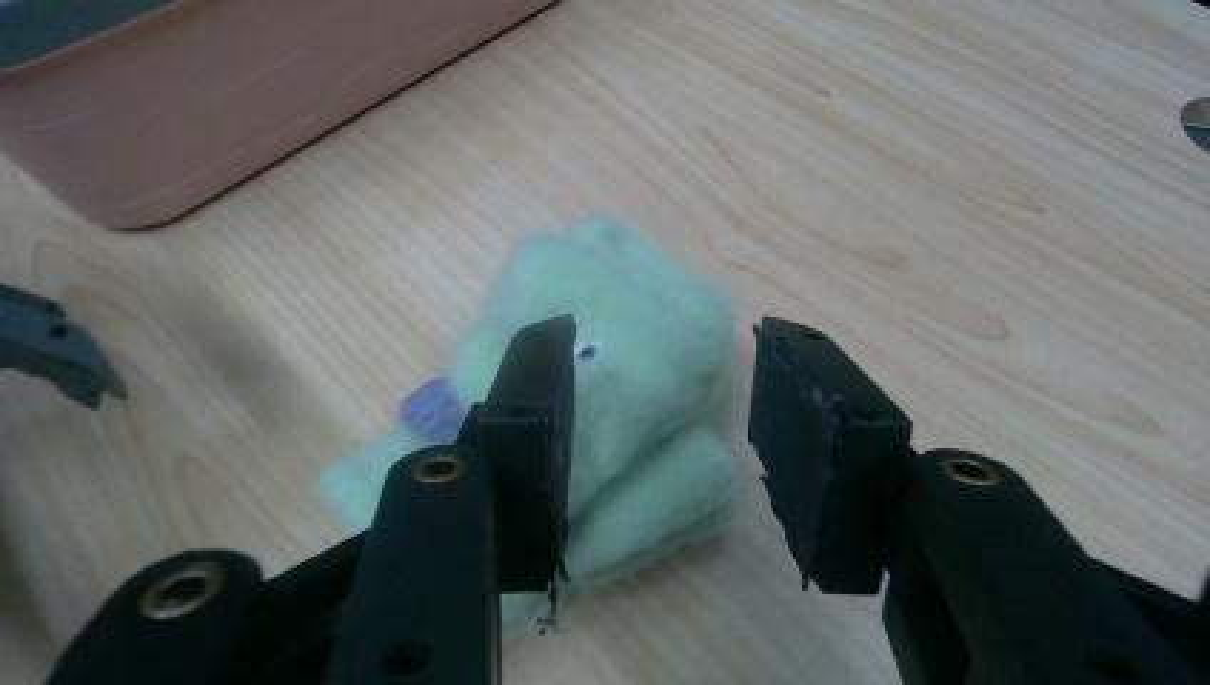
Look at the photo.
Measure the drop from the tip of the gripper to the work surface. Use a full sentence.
To bring its tips level with the work surface, the hand must descend 0.082 meters.
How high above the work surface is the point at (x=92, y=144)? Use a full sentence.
The point at (x=92, y=144) is 0.042 meters above the work surface.
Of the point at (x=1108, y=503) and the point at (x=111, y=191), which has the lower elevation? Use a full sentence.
The one that's lower is the point at (x=1108, y=503).
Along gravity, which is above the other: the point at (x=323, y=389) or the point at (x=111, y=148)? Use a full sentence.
Of the point at (x=323, y=389) and the point at (x=111, y=148), the point at (x=111, y=148) is higher.
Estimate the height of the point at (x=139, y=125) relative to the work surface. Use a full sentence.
Measured up from the work surface, the point at (x=139, y=125) is at 0.043 meters.
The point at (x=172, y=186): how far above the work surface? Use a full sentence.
The point at (x=172, y=186) is 0.017 meters above the work surface.
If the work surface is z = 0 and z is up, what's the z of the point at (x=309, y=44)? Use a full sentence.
Measured up from the work surface, the point at (x=309, y=44) is at 0.041 meters.
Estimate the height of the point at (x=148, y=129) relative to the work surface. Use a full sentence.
Measured up from the work surface, the point at (x=148, y=129) is at 0.040 meters.
